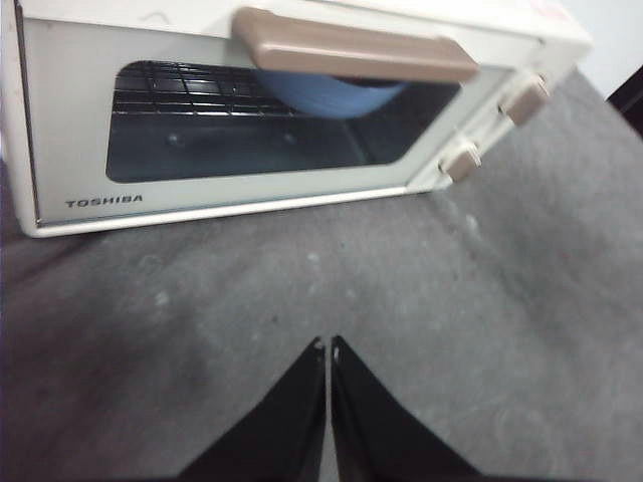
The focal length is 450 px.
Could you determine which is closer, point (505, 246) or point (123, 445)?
point (123, 445)

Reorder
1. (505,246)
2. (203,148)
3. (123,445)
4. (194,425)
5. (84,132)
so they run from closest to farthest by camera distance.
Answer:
(84,132) → (123,445) → (194,425) → (203,148) → (505,246)

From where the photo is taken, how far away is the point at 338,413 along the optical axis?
4.55 inches

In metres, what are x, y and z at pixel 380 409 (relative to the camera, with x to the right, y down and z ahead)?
(0.009, 0.030, 0.082)

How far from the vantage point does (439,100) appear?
338mm

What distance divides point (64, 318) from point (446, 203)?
0.374 meters

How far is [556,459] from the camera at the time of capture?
0.365 metres

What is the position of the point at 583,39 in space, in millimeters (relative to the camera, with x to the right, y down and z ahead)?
(176, -141, 318)

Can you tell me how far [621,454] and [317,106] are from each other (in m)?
0.390

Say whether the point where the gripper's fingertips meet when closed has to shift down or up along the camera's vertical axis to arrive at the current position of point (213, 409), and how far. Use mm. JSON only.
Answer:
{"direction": "down", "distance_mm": 74}

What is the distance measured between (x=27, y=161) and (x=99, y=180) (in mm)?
39

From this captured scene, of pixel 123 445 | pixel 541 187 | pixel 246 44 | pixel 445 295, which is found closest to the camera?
pixel 246 44

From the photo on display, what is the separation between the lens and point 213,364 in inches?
11.67

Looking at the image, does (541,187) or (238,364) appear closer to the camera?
(238,364)

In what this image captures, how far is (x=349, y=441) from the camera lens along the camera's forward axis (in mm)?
91

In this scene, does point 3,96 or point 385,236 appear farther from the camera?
point 385,236

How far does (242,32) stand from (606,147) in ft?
2.533

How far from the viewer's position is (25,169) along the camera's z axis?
223 millimetres

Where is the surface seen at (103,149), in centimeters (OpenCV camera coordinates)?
(-11.6, -4.8, 23.5)

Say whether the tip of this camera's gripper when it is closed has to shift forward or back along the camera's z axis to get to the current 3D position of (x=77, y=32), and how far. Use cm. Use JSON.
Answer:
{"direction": "forward", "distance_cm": 5.1}

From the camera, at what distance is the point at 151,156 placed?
0.342 meters

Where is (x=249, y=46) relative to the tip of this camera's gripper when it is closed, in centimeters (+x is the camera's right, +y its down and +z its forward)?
(-3.3, -10.9, 6.3)

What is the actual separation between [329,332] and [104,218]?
17.3 centimetres

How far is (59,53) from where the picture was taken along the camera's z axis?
0.179 metres

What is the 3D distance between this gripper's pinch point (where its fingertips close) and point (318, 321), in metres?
0.227

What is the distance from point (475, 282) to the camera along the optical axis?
0.446 metres

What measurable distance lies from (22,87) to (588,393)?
47.8 centimetres
